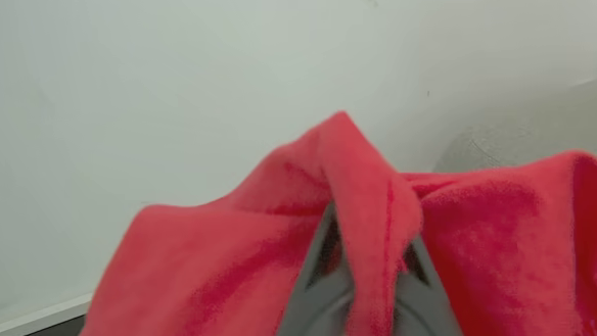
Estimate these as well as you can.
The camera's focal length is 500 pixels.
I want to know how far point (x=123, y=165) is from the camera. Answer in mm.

roughly 667mm

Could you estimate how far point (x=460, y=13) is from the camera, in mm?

roughly 785mm

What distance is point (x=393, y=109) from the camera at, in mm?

roughly 823mm

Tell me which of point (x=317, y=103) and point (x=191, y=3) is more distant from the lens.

point (x=317, y=103)

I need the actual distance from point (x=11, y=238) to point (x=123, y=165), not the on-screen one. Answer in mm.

roughly 158mm

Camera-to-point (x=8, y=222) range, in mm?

roughly 638mm

